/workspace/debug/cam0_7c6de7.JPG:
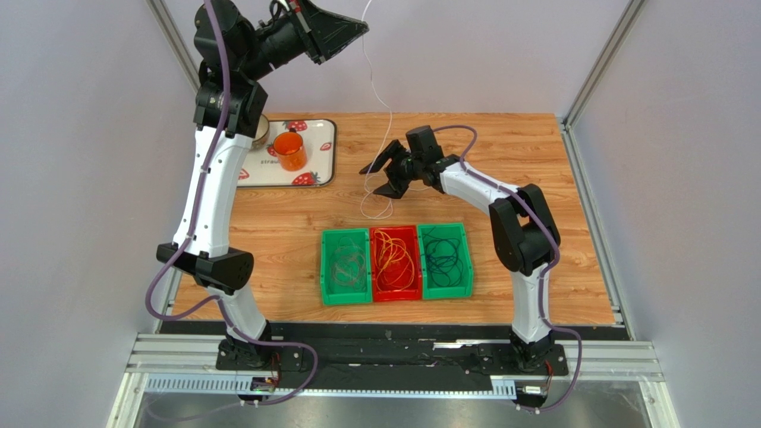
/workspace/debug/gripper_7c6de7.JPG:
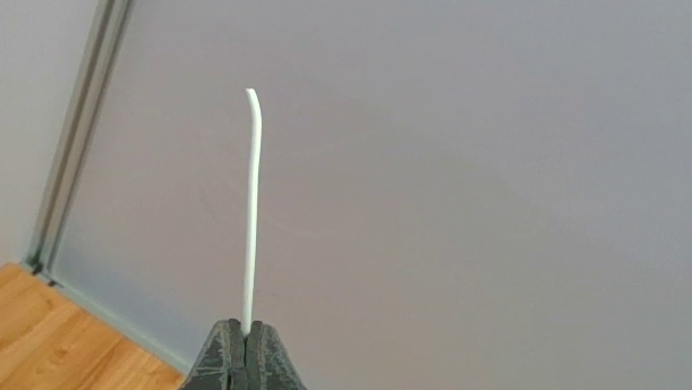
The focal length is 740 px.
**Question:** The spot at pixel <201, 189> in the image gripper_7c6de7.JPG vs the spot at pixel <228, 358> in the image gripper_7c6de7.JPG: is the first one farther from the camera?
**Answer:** Yes

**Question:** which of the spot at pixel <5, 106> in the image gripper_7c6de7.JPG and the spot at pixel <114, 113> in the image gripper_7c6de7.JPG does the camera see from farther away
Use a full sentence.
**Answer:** Of the spot at pixel <5, 106> in the image gripper_7c6de7.JPG and the spot at pixel <114, 113> in the image gripper_7c6de7.JPG, the one farther from the camera is the spot at pixel <114, 113> in the image gripper_7c6de7.JPG.

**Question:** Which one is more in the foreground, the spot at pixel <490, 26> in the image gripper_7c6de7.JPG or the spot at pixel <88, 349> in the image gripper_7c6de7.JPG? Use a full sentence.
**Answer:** Looking at the spot at pixel <490, 26> in the image gripper_7c6de7.JPG and the spot at pixel <88, 349> in the image gripper_7c6de7.JPG, what sits nearer the lens is the spot at pixel <490, 26> in the image gripper_7c6de7.JPG.

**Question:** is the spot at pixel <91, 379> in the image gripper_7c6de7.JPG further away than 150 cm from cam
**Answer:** No

